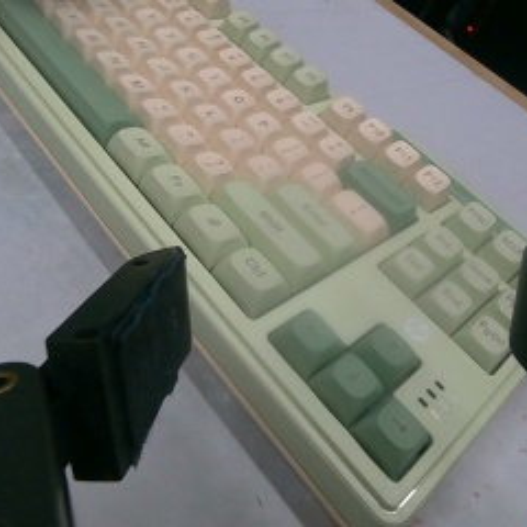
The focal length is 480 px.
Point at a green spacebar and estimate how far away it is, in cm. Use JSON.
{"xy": [86, 93], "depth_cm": 19.3}
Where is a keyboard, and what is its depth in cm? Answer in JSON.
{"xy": [233, 163], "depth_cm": 19.7}
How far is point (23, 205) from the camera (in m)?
0.180
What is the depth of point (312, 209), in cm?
18.8
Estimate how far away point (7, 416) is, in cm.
5.7
